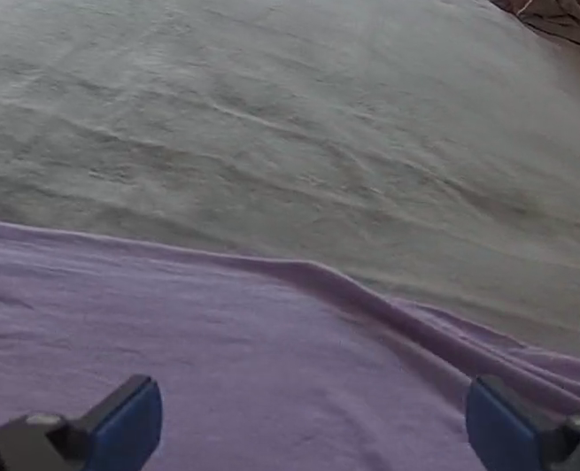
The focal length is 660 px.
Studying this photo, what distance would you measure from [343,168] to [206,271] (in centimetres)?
13.7

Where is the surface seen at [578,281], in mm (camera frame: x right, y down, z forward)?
(173, 28, 372)

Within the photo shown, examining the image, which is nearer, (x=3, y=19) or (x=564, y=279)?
(x=564, y=279)

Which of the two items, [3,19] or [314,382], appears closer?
[314,382]

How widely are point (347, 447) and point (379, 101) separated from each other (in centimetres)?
31.5

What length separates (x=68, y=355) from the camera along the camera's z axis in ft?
0.748

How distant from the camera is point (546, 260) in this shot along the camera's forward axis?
384 millimetres

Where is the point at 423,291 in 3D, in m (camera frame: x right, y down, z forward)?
(0.066, 0.028, 0.323)

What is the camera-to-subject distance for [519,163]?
473mm

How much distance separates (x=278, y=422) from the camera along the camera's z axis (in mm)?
234

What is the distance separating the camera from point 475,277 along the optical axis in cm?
34.6

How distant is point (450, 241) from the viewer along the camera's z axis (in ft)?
1.201

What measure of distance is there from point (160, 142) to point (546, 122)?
1.228ft

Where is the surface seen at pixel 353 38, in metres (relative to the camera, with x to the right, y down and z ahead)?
(0.058, -0.182, 0.594)

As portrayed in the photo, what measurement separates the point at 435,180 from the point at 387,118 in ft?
0.248

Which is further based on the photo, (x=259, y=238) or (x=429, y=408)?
(x=259, y=238)

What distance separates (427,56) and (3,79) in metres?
0.400

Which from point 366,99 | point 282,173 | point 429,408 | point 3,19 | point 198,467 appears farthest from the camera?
point 366,99

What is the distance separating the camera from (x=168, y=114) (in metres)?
0.382

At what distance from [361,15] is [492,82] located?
0.155 meters

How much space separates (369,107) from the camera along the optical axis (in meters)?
0.478

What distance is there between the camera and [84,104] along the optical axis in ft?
1.205

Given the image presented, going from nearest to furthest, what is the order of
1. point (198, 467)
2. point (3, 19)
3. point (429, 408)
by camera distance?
point (198, 467) < point (429, 408) < point (3, 19)
